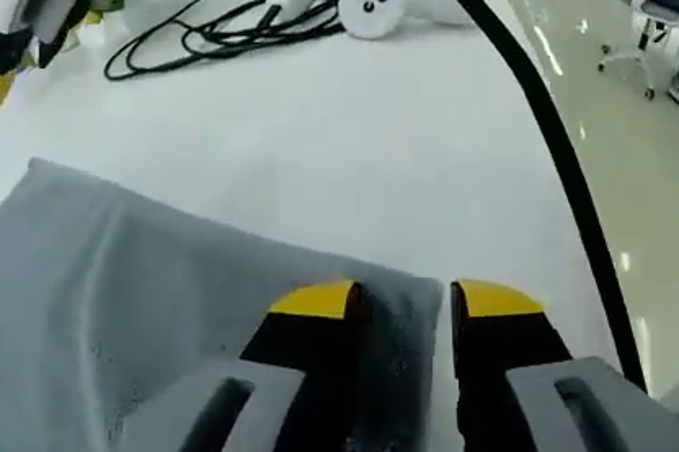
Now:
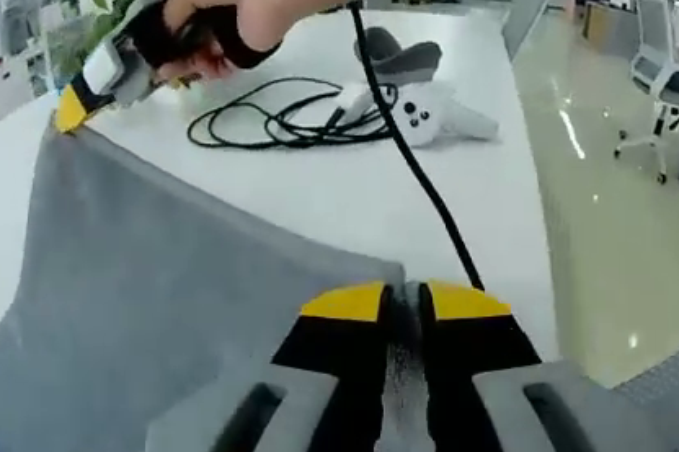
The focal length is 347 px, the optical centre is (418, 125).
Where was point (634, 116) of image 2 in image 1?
[615, 32]
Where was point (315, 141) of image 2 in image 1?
[244, 46]
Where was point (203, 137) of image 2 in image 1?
[119, 71]
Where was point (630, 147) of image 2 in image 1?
[614, 61]
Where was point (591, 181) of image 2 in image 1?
[574, 95]
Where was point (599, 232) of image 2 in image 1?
[588, 149]
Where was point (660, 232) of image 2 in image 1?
[650, 150]
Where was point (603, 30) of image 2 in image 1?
out of view
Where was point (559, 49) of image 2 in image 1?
out of view
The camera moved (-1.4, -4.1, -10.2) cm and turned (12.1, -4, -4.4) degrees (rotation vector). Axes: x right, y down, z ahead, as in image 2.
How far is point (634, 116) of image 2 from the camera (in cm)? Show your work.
Same point in image 1: (615, 32)
Lens distortion: too large to triangulate
Depth ≈ 252.9 cm
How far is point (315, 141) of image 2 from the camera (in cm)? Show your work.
Same point in image 1: (244, 46)
Lens distortion: too large to triangulate
Depth ≈ 41.1 cm
